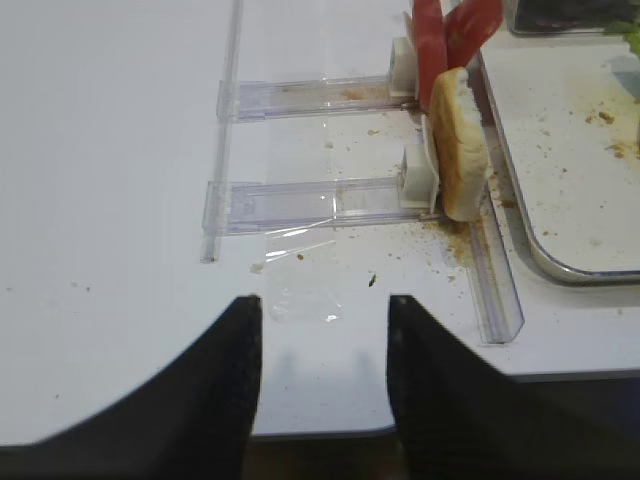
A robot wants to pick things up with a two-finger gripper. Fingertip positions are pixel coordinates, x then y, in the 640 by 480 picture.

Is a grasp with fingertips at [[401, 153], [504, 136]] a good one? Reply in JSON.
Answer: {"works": true}

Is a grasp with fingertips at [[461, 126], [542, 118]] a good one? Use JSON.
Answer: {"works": false, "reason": "finger_hits_object"}

